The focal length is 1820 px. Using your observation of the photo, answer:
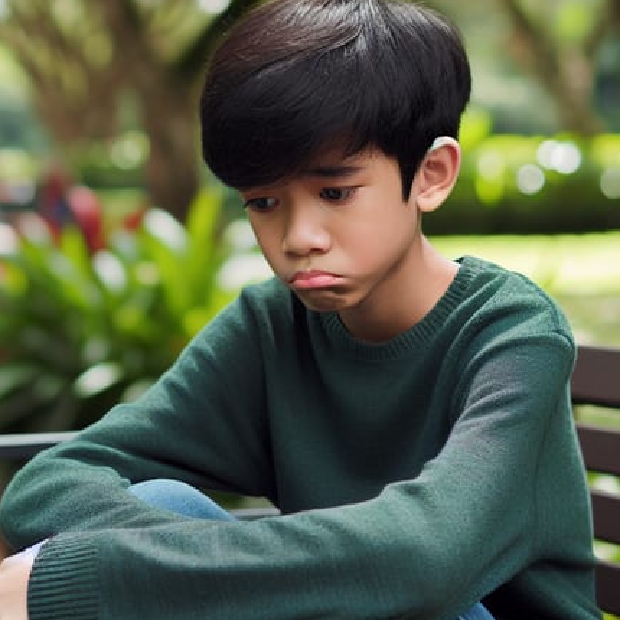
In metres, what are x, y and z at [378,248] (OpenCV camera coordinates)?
(0.09, -0.08, 2.31)

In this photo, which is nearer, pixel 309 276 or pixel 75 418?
pixel 309 276

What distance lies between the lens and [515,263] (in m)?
18.6

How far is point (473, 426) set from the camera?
2184 mm

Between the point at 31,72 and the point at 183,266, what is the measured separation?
124 ft

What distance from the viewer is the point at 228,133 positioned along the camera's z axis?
2253 mm

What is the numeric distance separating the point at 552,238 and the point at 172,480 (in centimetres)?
2018

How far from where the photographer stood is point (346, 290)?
7.59 ft

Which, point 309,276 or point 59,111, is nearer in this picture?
point 309,276

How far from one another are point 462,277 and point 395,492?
44cm

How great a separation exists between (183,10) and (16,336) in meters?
31.1

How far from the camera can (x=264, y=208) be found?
2.33 m

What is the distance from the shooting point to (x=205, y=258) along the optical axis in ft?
24.0

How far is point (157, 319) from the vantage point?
700cm

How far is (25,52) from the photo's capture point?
146 feet

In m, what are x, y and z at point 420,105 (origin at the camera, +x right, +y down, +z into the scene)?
(0.14, -0.26, 2.30)

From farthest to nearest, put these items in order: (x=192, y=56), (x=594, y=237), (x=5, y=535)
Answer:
(x=594, y=237) → (x=192, y=56) → (x=5, y=535)

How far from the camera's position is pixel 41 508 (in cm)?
244

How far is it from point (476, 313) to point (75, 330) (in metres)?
5.13

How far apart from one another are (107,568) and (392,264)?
57 centimetres

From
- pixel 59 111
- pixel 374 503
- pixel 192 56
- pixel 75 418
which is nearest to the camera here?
pixel 374 503

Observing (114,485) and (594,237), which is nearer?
(114,485)

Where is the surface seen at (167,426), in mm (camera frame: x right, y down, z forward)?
(-206, 168, 2630)
